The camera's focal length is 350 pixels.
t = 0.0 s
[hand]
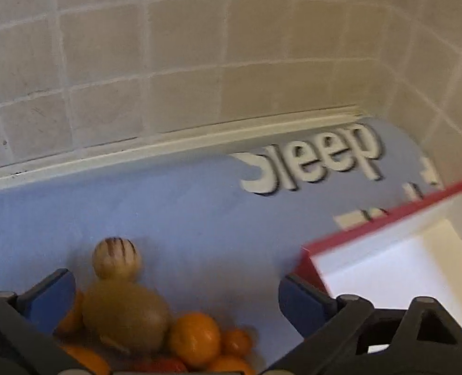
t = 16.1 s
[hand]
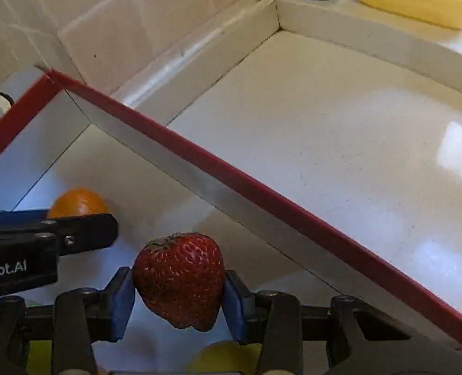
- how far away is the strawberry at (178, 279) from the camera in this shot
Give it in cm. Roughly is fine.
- 12 cm
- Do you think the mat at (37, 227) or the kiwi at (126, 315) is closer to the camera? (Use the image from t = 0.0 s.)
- the kiwi
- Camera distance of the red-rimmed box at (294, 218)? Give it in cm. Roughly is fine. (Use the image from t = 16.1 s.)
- 14 cm
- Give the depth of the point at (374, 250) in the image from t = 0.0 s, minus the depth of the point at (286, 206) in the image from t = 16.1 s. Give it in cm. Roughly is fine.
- 16 cm
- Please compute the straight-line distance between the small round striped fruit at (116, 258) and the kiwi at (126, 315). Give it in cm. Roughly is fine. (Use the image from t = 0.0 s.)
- 5 cm
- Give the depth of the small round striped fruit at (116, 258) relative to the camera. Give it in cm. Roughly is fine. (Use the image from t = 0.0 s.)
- 25 cm
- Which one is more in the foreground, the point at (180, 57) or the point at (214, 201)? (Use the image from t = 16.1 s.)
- the point at (214, 201)
